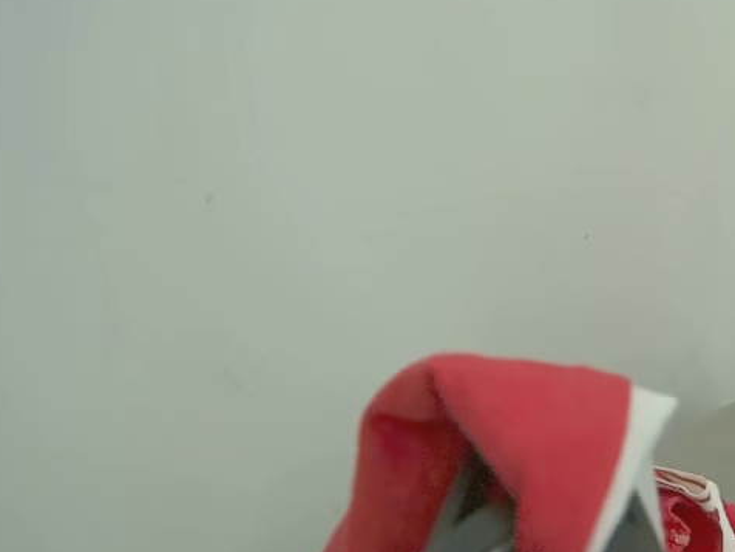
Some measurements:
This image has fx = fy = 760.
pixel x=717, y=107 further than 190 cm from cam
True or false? false
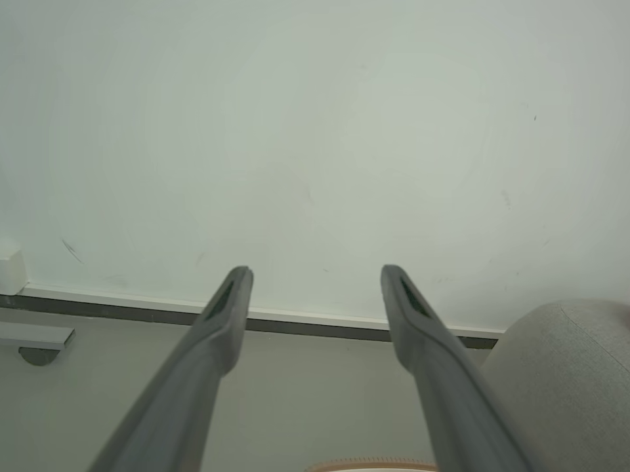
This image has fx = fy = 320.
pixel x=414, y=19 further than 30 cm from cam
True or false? true
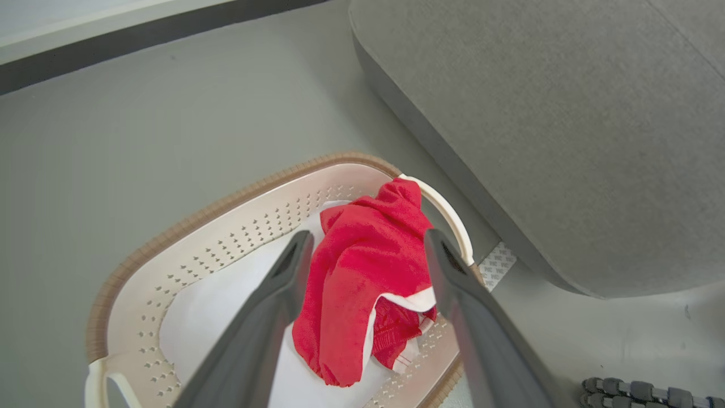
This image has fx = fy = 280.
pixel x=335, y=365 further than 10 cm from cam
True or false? true
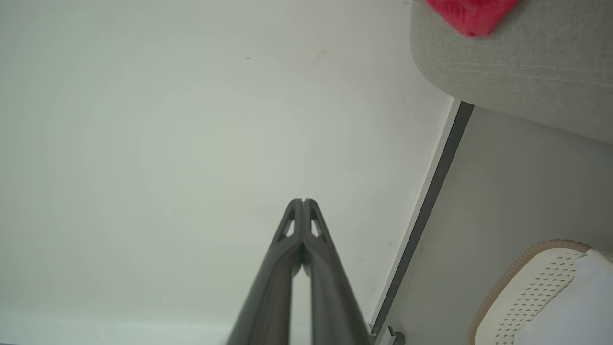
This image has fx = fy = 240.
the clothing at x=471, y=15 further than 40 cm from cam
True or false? false
